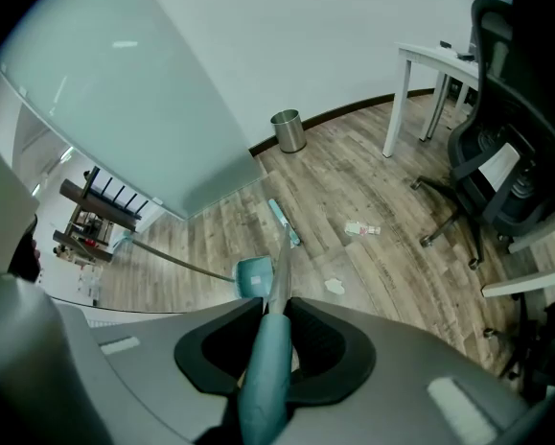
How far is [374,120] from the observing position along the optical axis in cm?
108.9

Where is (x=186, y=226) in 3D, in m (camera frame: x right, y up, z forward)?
(-0.882, -0.037, 1.264)

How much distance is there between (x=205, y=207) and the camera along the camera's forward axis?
4.149 ft

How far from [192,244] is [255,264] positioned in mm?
669

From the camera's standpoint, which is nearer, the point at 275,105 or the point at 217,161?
the point at 217,161

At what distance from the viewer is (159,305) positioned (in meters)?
0.991

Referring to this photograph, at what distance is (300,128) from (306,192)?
56.1cm

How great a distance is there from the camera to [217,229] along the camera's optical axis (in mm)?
1107

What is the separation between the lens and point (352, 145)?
1035mm

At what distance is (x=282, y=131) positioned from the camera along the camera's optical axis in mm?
1055

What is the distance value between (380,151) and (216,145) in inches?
47.59

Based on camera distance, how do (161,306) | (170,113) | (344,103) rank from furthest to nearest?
(344,103)
(161,306)
(170,113)

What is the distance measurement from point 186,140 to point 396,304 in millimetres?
1510

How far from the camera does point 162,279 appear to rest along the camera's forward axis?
3.610 feet

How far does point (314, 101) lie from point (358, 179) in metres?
0.858

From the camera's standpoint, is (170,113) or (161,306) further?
(161,306)

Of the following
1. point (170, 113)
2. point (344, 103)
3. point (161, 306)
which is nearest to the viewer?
point (170, 113)

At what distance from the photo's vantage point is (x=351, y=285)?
2.144ft

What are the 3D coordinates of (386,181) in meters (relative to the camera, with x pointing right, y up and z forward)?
(0.727, 0.277, 0.813)

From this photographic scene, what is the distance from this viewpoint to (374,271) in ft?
2.100

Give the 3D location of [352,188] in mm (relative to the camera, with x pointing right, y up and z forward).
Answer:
(491, 226, 878)

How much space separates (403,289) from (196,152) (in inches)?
57.67
